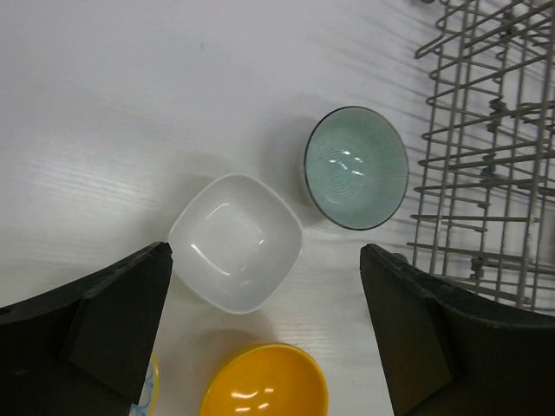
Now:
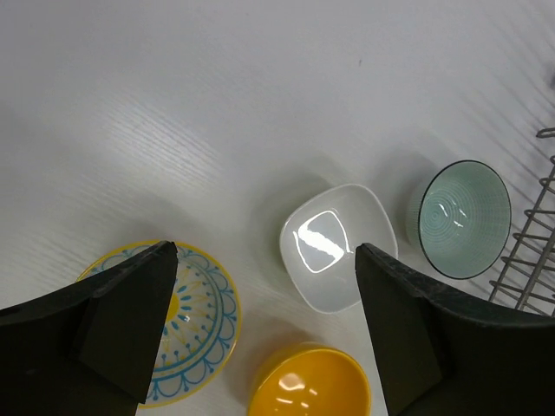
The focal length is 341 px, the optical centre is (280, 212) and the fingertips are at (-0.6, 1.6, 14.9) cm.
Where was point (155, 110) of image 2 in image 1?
out of view
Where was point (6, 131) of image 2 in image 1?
out of view
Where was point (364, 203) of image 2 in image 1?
[252, 188]
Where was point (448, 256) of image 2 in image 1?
[359, 208]
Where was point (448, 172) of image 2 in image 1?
[327, 123]
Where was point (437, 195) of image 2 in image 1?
[329, 151]
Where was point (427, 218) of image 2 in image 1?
[329, 177]
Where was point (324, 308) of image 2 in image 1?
[245, 307]
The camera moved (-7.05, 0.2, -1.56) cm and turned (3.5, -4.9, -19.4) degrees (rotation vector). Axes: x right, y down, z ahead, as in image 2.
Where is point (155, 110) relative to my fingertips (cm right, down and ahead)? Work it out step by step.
Match in image 1: out of view, so can't triangulate
Estimated depth ~ 27.8 cm
Right of the camera = (x - centre x) * depth / focal length = (155 - 280) * 27.8 / 341 = -10.2 cm
Down from the camera = (y - centre y) * depth / focal length = (110 - 212) * 27.8 / 341 = -8.3 cm
Offset = (right, down, depth) - fingertips = (-10.2, -8.3, 27.8) - (-0.6, 1.6, 14.9) = (-9.6, -9.9, 12.9) cm
Between the fingers? no
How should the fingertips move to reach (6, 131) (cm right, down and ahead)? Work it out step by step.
Match in image 1: out of view, so can't triangulate
Estimated depth ~ 24.8 cm
Right of the camera ~ -20.2 cm
Down from the camera ~ -6.0 cm
Offset = (right, down, depth) - fingertips = (-20.2, -6.0, 24.8) - (-0.6, 1.6, 14.9) = (-19.6, -7.6, 9.9) cm
Between the fingers? no
